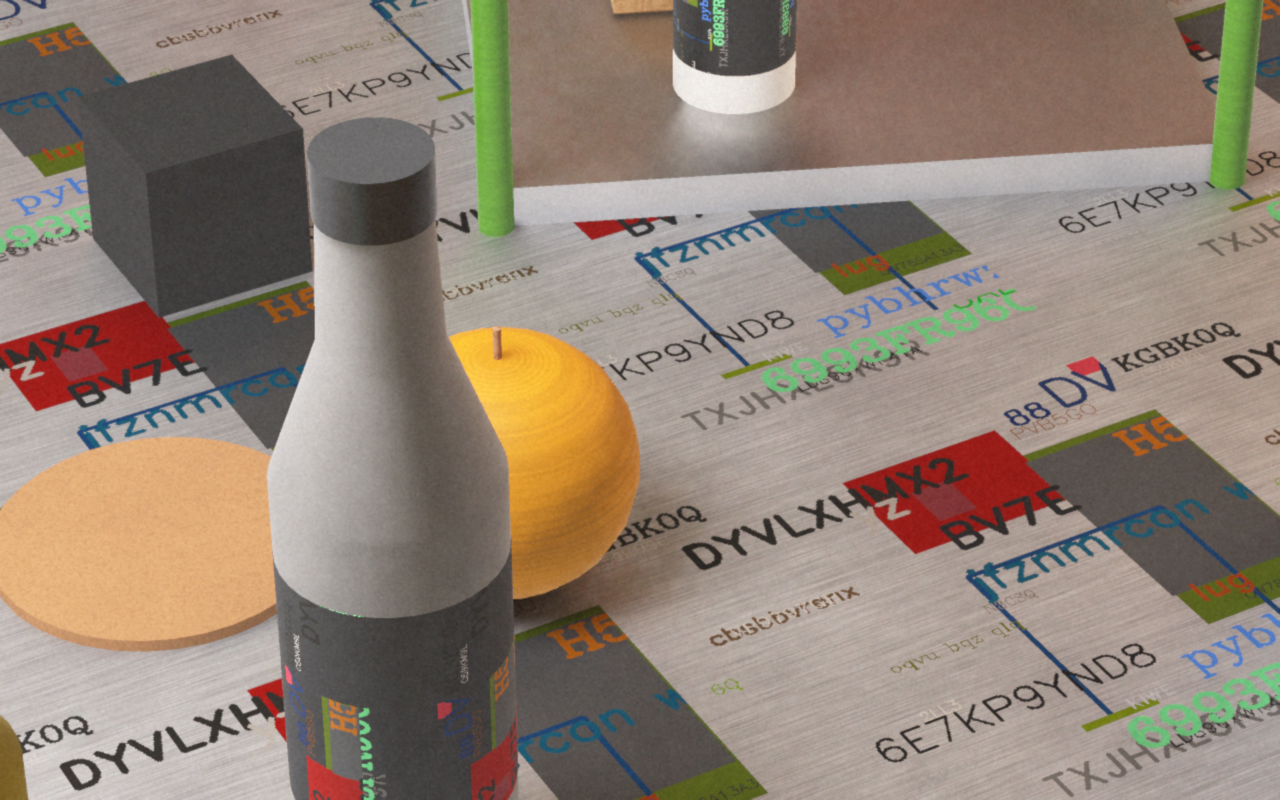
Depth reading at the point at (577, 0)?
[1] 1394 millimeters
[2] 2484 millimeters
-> 1
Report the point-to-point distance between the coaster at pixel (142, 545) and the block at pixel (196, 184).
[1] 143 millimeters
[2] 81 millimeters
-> 1
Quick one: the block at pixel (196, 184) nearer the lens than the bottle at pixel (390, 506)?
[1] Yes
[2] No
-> 2
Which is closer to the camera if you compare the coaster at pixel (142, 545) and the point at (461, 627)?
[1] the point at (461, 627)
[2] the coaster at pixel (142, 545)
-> 1
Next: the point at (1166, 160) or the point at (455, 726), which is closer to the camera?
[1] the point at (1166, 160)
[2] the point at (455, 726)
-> 2
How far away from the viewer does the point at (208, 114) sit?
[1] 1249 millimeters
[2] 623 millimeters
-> 1
